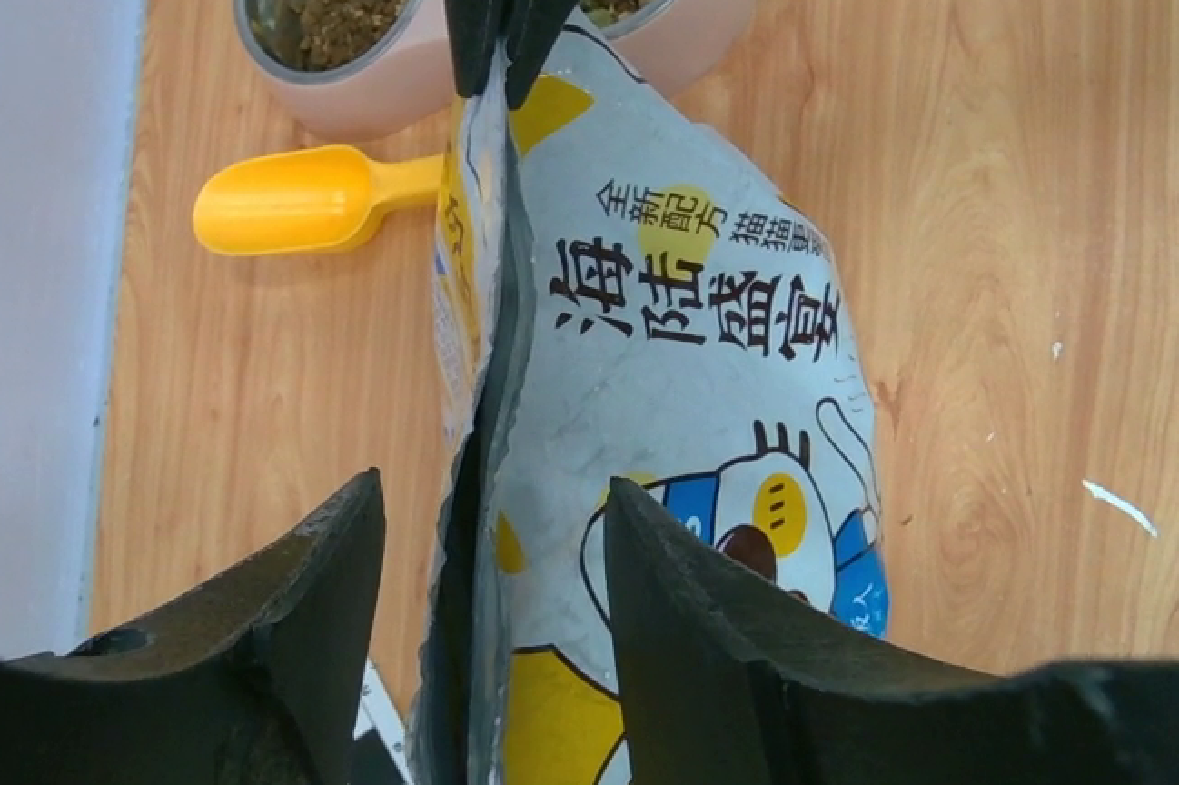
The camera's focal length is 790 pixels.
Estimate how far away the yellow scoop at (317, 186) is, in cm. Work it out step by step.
Actual size ≈ 5.9 cm
Edges: (316, 150), (320, 251)
Apparent size = √((320 - 316)² + (251 - 150)²) = 101 px
Distance = focal length · actual size / apparent size = 790 · 5.9 / 101 = 46.1 cm
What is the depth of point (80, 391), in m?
0.56
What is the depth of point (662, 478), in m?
0.20
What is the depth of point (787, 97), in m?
0.39
